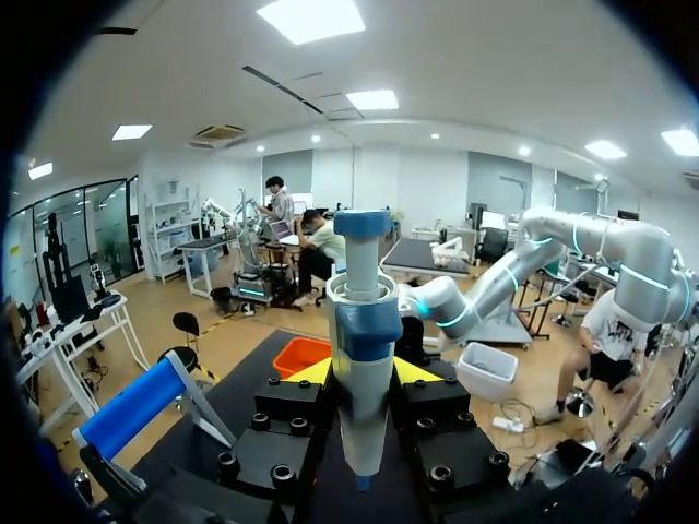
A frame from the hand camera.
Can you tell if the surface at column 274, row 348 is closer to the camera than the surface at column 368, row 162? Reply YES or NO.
YES.

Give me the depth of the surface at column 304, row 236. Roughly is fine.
8 feet.

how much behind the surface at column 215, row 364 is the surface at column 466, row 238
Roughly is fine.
9 feet.

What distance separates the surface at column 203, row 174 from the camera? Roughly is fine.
13 feet.

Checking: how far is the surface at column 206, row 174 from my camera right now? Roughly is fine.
13 feet.

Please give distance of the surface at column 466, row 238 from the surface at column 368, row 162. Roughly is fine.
9 feet.

